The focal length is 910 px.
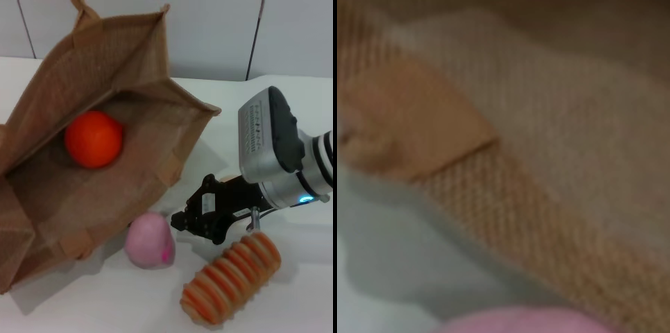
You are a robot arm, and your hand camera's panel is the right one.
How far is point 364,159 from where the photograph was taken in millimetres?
213

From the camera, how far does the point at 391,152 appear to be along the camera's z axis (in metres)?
0.22

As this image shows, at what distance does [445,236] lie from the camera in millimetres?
249

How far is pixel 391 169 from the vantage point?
0.21 metres

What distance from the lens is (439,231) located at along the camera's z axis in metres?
0.25

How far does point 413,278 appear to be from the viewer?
239 mm

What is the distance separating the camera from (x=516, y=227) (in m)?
0.22
